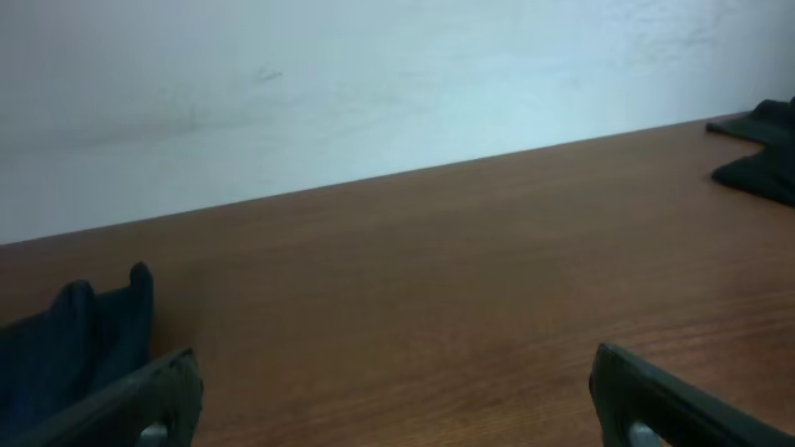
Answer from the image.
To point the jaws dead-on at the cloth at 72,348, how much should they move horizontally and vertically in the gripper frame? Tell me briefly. The gripper should go 10.2 inches left and 6.1 inches down.
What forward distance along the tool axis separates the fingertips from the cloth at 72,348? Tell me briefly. 6.7 inches ahead.
